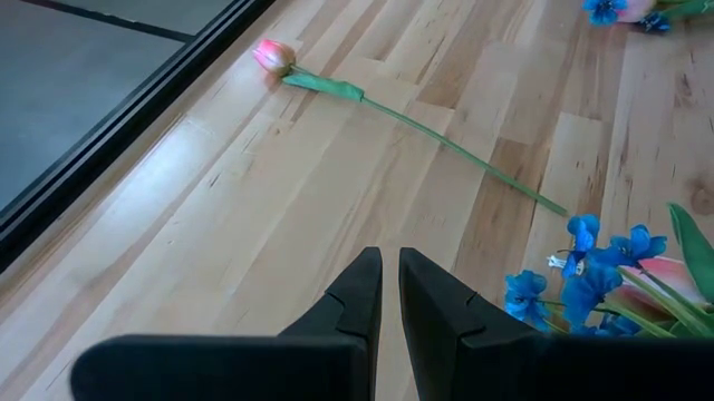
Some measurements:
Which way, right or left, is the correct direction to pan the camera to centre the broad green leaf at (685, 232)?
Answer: Right.
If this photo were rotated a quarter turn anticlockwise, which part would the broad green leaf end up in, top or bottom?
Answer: Top.
